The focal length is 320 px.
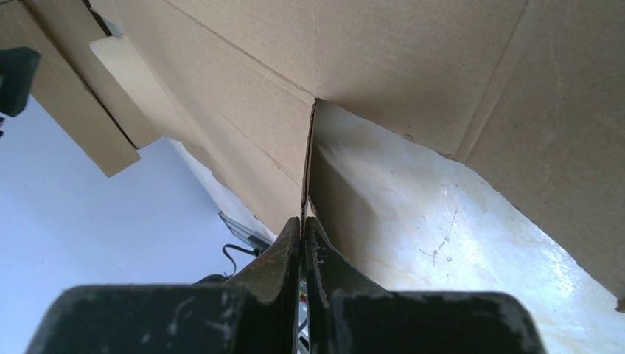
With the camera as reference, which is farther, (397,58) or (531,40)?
(397,58)

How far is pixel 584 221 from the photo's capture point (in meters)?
0.095

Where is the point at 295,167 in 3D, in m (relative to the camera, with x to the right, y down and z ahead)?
(-0.012, -0.009, 0.231)

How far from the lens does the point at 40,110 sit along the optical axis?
603 millimetres

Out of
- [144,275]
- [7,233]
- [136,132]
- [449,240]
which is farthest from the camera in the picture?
[144,275]

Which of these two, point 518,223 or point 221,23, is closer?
point 518,223

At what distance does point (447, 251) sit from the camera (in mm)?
159

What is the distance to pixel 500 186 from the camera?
0.110 metres

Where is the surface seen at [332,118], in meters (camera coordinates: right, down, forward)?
(0.010, -0.031, 0.161)

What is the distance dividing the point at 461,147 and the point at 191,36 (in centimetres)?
20.0

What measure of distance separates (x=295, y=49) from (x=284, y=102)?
4.3 centimetres

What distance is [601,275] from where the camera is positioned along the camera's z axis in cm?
10.1

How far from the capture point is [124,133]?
51.7cm

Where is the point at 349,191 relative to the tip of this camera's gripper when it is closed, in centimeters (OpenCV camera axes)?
(2.7, -1.3, 4.6)

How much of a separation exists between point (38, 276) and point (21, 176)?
196mm

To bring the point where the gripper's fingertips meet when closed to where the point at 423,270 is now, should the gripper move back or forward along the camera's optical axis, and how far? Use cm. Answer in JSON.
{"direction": "forward", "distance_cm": 4.1}

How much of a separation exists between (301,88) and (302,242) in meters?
0.083

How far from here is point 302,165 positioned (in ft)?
0.724

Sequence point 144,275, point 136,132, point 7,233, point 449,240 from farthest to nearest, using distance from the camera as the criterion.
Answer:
point 144,275 → point 7,233 → point 136,132 → point 449,240

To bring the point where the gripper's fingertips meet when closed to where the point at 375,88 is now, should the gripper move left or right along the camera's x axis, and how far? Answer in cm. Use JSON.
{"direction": "right", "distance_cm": 2.8}

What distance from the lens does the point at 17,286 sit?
0.598 metres

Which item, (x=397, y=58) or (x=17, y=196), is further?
(x=17, y=196)

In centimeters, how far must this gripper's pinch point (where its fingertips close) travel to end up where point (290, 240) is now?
4.0

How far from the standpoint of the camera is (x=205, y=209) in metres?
0.779

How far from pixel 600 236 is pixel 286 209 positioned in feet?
0.817

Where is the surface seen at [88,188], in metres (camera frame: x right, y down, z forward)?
(-0.462, 0.019, 0.648)

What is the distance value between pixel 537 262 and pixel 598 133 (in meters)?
0.060
